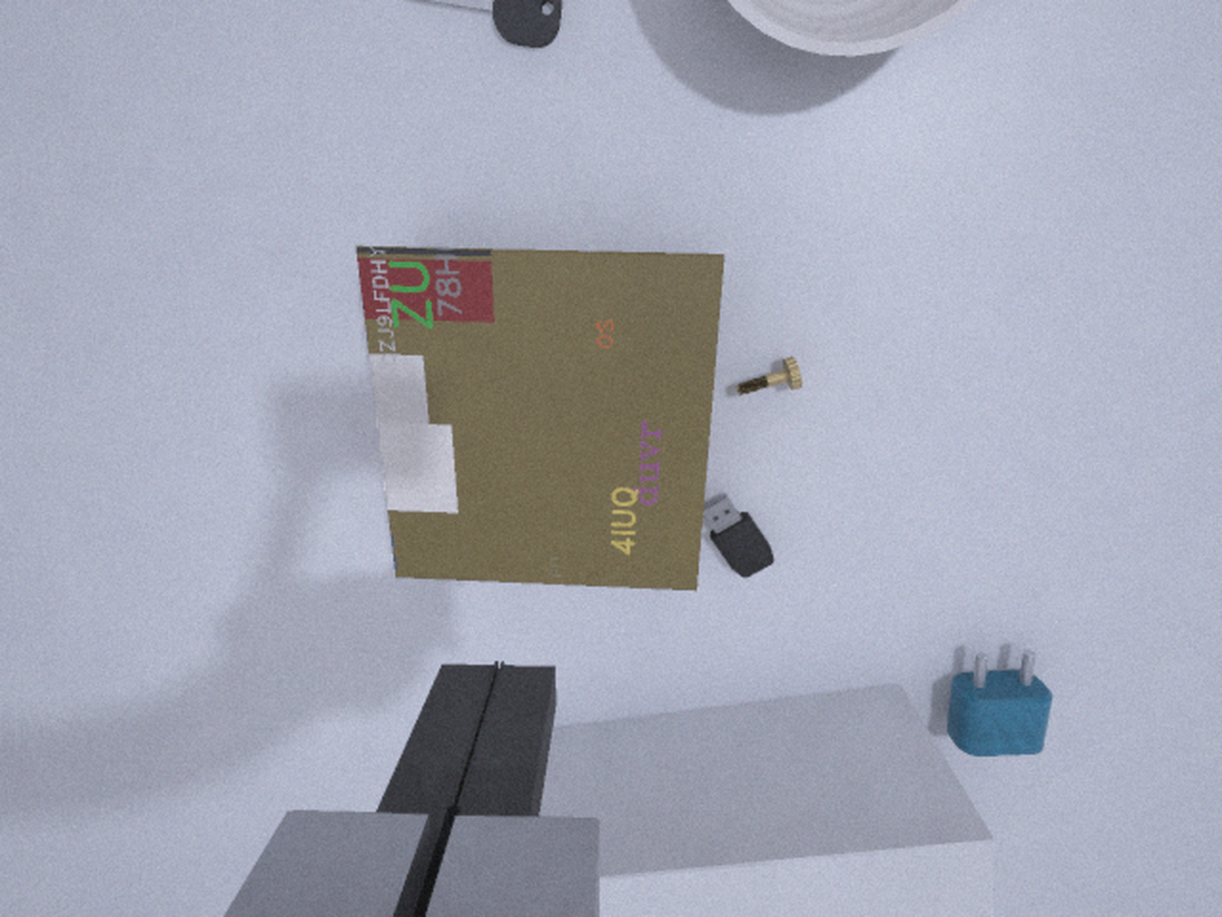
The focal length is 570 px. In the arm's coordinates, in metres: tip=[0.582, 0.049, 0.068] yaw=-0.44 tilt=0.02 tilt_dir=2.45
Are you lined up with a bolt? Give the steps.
Bolt: pixel (774, 379)
Going straight down, the gripper lands at: (551, 526)
Offset right in the picture ≈ 0.078 m
Offset up in the picture ≈ 0.044 m
Picture right, in the arm's axes = (cos(yaw), sin(yaw)) = (cos(-0.44), sin(-0.44)) = (0.905, -0.426)
Picture up, in the arm's axes = (-sin(yaw), cos(yaw)) = (0.426, 0.905)
Move = offset right · picture right + offset up · picture up = 0.078 · (0.905, -0.426) + 0.044 · (0.426, 0.905) = (0.089, 0.007) m
Goal = tip + move = (0.582, 0.049) + (0.089, 0.007) = (0.671, 0.056) m
Distance to move = √(0.089² + 0.007²) = 0.089 m
Lined up (within 0.02 m)? 0.089 ≥ 0.02, so no
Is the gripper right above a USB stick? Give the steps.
USB stick: pixel (737, 537)
Going straight down, the gripper lands at: (551, 526)
Offset right in the picture ≈ 0.069 m
Offset up in the picture ≈ -0.020 m
Picture right, in the arm's axes = (cos(yaw), sin(yaw)) = (cos(-0.44), sin(-0.44)) = (0.905, -0.426)
Picture up, in the arm's axes = (-sin(yaw), cos(yaw)) = (0.426, 0.905)
Move = offset right · picture right + offset up · picture up = 0.069 · (0.905, -0.426) + (-0.020) · (0.426, 0.905) = (0.054, -0.047) m
Goal = tip + move = (0.582, 0.049) + (0.054, -0.047) = (0.636, 0.002) m
Distance to move = √(0.054² + (-0.047)²) = 0.072 m
Lined up (within 0.02 m)? 0.072 ≥ 0.02, so no
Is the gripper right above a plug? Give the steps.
Plug: pixel (999, 709)
Going straight down, the gripper lands at: (551, 526)
Offset right in the picture ≈ 0.181 m
Offset up in the picture ≈ -0.092 m
Picture right, in the arm's axes = (cos(yaw), sin(yaw)) = (cos(-0.44), sin(-0.44)) = (0.905, -0.426)
Picture up, in the arm's axes = (-sin(yaw), cos(yaw)) = (0.426, 0.905)
Move = offset right · picture right + offset up · picture up = 0.181 · (0.905, -0.426) + (-0.092) · (0.426, 0.905) = (0.125, -0.160) m
Goal = tip + move = (0.582, 0.049) + (0.125, -0.160) = (0.707, -0.111) m
Distance to move = √(0.125² + (-0.160)²) = 0.203 m
Lined up (within 0.02 m)? 0.203 ≥ 0.02, so no
